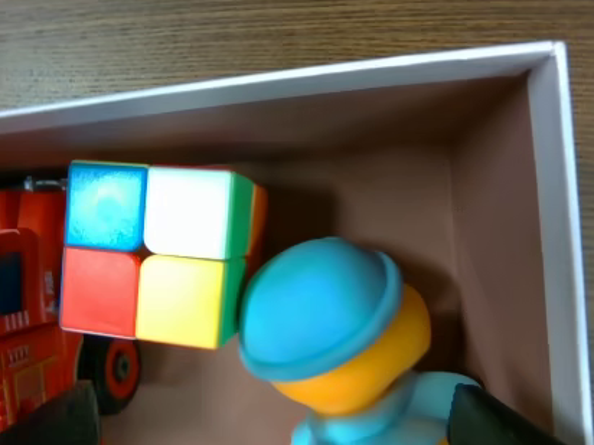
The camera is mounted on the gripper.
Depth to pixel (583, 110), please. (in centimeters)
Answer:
Close to 16.2 cm.
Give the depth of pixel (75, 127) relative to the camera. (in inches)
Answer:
Pixel (75, 127) sits about 4.1 in away.
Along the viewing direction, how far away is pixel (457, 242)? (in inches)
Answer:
The depth is 6.4 in.
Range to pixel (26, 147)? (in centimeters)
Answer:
12.1 cm from the camera.
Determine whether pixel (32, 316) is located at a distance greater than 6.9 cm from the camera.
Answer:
yep
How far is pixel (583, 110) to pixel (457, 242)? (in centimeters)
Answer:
That's roughly 6.1 cm.
